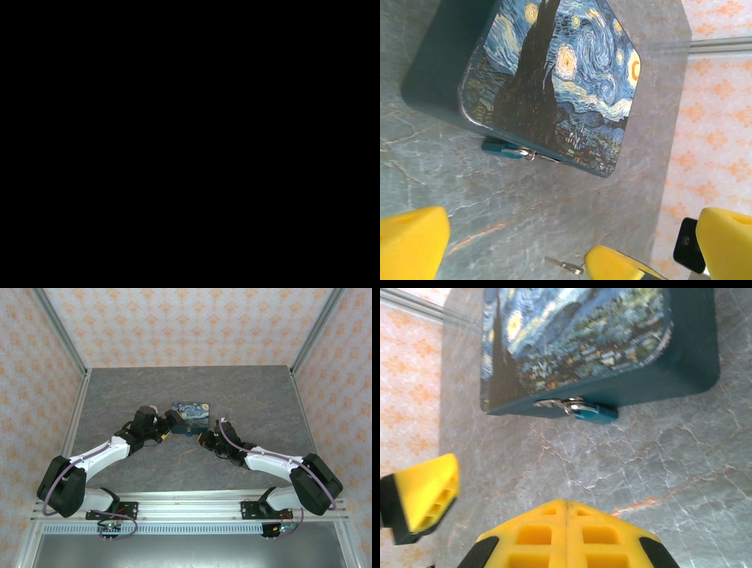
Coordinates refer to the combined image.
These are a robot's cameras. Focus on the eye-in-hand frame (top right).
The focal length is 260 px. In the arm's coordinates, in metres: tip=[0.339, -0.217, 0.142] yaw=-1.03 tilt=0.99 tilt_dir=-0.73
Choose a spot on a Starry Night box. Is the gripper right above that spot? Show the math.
Starry Night box: pixel (553, 66)
Where the gripper would land: (411, 157)
Error right in the picture ~ 0.057 m
Error up in the picture ~ 0.057 m
Picture right, in the arm's axes = (cos(yaw), sin(yaw)) = (cos(-1.03), sin(-1.03)) = (0.515, -0.857)
Picture up, in the arm's axes = (-sin(yaw), cos(yaw)) = (0.857, 0.515)
Move = error right * picture right + error up * picture up = 0.057 * (0.515, -0.857) + 0.057 * (0.857, 0.515) = (0.078, -0.019) m
New position = tip + move = (0.339, -0.217) + (0.078, -0.019) = (0.417, -0.236) m
Length of the move = sqrt(0.078**2 + (-0.019)**2) = 0.080 m
Lined up (within 0.02 m)? 0.080 >= 0.02, so no
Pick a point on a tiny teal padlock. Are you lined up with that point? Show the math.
Tiny teal padlock: pixel (504, 148)
Where the gripper would land: (411, 157)
Error right in the picture ~ 0.055 m
Error up in the picture ~ -0.004 m
Picture right, in the arm's axes = (cos(yaw), sin(yaw)) = (cos(-1.03), sin(-1.03)) = (0.515, -0.857)
Picture up, in the arm's axes = (-sin(yaw), cos(yaw)) = (0.857, 0.515)
Move = error right * picture right + error up * picture up = 0.055 * (0.515, -0.857) + (-0.004) * (0.857, 0.515) = (0.025, -0.049) m
New position = tip + move = (0.339, -0.217) + (0.025, -0.049) = (0.364, -0.266) m
Length of the move = sqrt(0.025**2 + (-0.049)**2) = 0.055 m
Lined up (within 0.02 m)? 0.055 >= 0.02, so no
